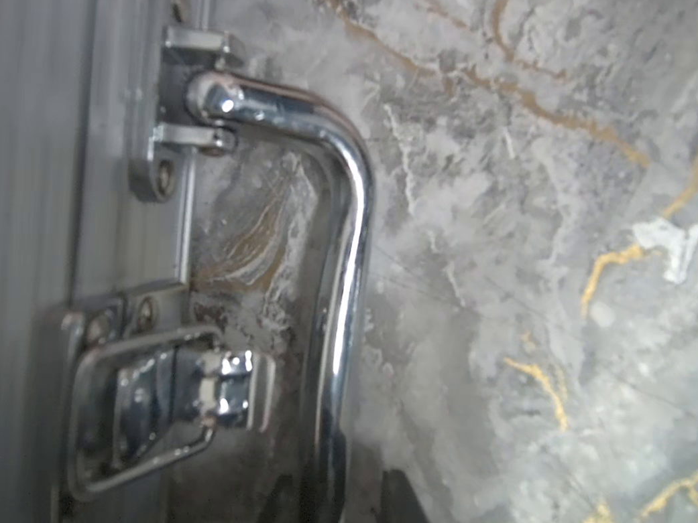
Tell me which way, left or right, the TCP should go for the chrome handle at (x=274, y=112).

Left

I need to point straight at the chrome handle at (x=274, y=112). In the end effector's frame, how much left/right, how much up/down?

Left: 14 mm and up: 68 mm

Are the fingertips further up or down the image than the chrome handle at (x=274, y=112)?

Down

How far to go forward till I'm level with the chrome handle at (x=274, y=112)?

28 mm

